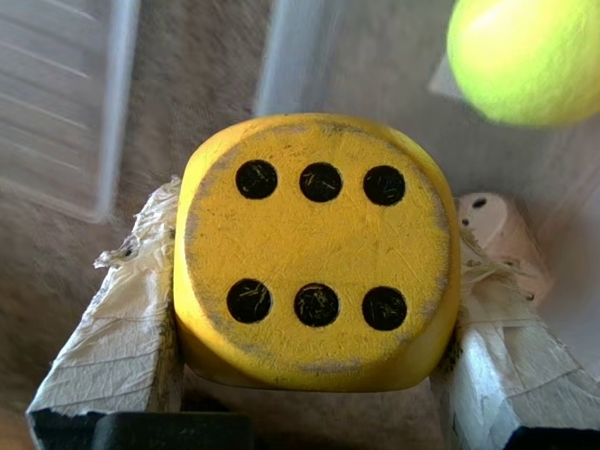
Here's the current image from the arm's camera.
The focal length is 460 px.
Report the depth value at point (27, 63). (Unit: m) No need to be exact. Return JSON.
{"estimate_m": 0.26}
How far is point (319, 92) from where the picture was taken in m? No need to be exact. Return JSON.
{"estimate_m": 0.24}
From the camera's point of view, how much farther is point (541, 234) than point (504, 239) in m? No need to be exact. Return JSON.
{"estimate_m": 0.05}
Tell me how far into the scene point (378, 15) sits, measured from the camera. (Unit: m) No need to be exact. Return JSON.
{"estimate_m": 0.21}
